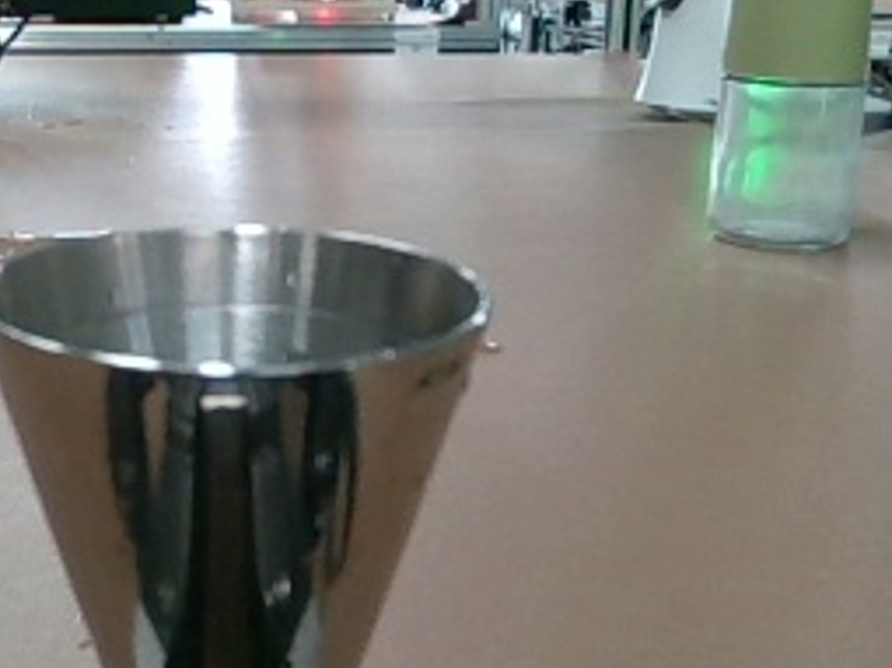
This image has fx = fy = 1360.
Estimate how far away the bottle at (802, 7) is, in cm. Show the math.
Physical size ≈ 6.5 cm
Endpoints: (733, 1), (869, 14)
Apparent size = sqrt((869 - 733)^2 + (14 - 1)^2) = 137 px
Distance = focal length * physical size / apparent size = 1360 * 6.5 / 137 = 64.5 cm
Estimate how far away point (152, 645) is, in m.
0.120
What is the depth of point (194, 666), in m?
0.120
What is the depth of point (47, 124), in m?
1.103
